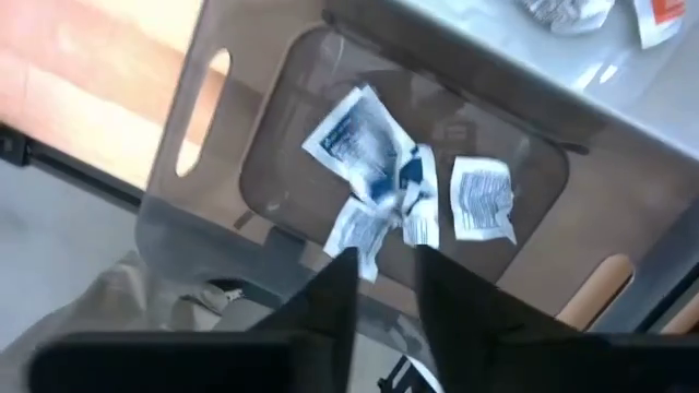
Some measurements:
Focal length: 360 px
| camera depth of the dark bin near x=286, y=153 | 21.2 cm |
| the dark bin near x=286, y=153 / the spot at x=94, y=103 distance | 12.4 cm |
| the spot at x=413, y=19 vs the spot at x=218, y=248 nearer camera | the spot at x=413, y=19 |
| the spot at x=55, y=59 vs the spot at x=69, y=227 nearer camera | the spot at x=55, y=59 |
| measured distance the spot at x=413, y=19 to the spot at x=69, y=227 | 26.3 cm |
